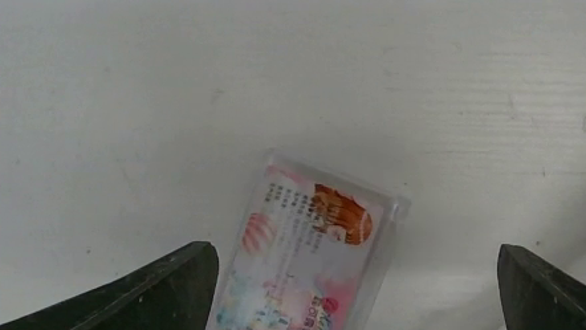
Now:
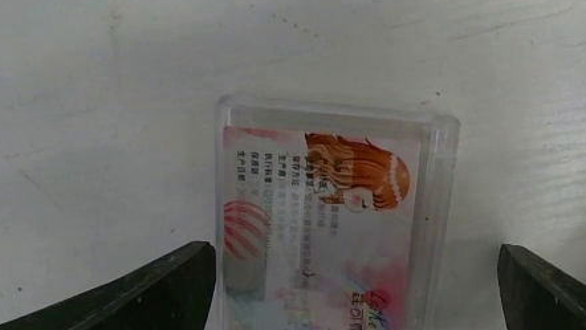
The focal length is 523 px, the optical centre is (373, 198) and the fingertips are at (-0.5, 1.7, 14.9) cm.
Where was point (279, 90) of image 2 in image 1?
[306, 154]
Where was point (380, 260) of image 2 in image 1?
[339, 277]
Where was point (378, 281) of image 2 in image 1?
[333, 292]
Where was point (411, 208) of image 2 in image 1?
[368, 248]
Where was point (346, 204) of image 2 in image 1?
[328, 234]
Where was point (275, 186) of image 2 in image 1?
[286, 210]
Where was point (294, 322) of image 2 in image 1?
[269, 307]
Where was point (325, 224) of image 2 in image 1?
[310, 244]
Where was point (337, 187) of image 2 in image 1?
[325, 222]
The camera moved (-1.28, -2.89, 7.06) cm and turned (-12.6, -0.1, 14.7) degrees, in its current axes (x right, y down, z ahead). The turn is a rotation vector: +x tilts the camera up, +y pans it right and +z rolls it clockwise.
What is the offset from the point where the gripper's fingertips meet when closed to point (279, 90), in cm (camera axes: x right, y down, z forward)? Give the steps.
In image 1: (306, 154)
Lens distortion: small
Corrected for the turn = (306, 154) rotated by (12.6, 0.1, -14.7) degrees = (280, 55)
Disparity in y = 55 - 90 = -35 px
Pixels from centre = 55 - 198 = -143 px
Depth = (focal length * move down - pixels from centre * move ahead) / disparity = (523 * (-2.89) - (-143) * 7.06) / (-35) = (-1511.47 - (-1009.58)) / (-35) = -501.89 / (-35) = 14.3 cm
Right of the camera = (x - centre x) * depth / focal length = (279 - 373) * 14.3 / 523 = -2.6 cm
Down from the camera = (y - centre y) * depth / focal length = (90 - 198) * 14.3 / 523 = -3.0 cm
Offset = (right, down, depth) - fingertips = (-2.6, -3.0, 14.3) - (-0.5, 1.7, 14.9) = (-2.1, -4.7, -0.6) cm
Would closing now pinch that exact spot? no
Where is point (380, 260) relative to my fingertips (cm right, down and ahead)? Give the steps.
In image 1: (339, 277)
Lens distortion: small
Corrected for the turn = (339, 277) rotated by (12.6, 0.1, -14.7) degrees = (347, 168)
Disparity in y = 168 - 260 = -92 px
Pixels from centre = 168 - 198 = -30 px
Depth = (focal length * move down - pixels from centre * move ahead) / disparity = (523 * (-2.89) - (-30) * 7.06) / (-92) = (-1511.47 - (-211.8)) / (-92) = -1299.67 / (-92) = 14.1 cm
Right of the camera = (x - centre x) * depth / focal length = (380 - 373) * 14.1 / 523 = 0.2 cm
Down from the camera = (y - centre y) * depth / focal length = (260 - 198) * 14.1 / 523 = 1.7 cm
Offset = (right, down, depth) - fingertips = (0.2, 1.7, 14.1) - (-0.5, 1.7, 14.9) = (0.7, 0.0, -0.8) cm
Would closing now pinch that exact spot? yes
